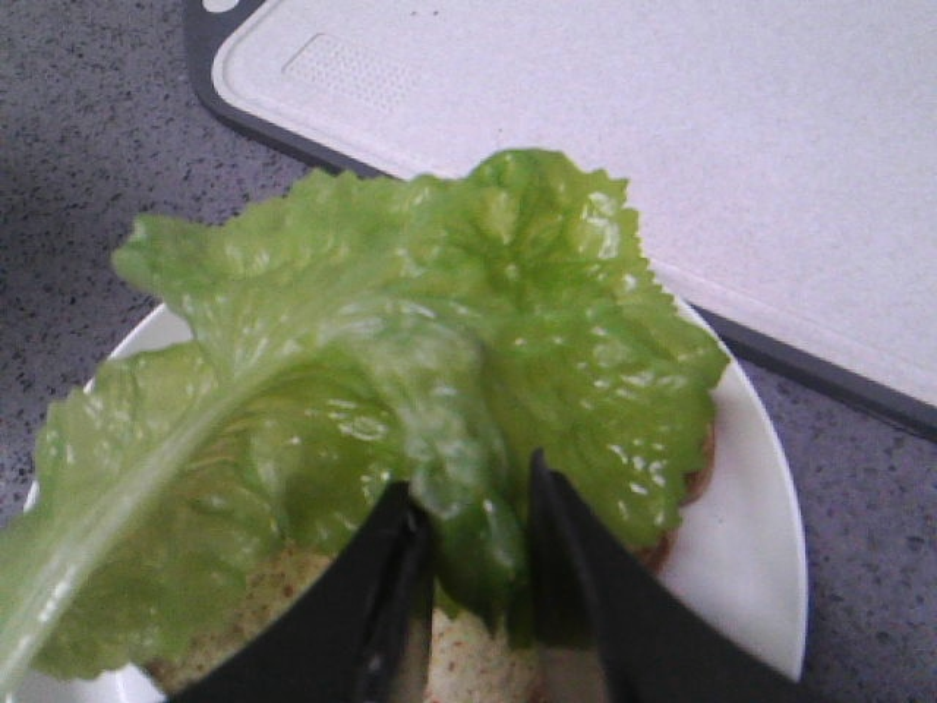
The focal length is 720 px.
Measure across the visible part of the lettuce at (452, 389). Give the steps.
True size ≈ 13.3 cm
Endpoints: (36, 449), (719, 351)
Size in the image = √((719 - 36)² + (449 - 351)²) = 690 px
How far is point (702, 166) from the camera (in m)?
0.231
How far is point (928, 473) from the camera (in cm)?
18.4
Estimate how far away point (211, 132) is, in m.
0.270
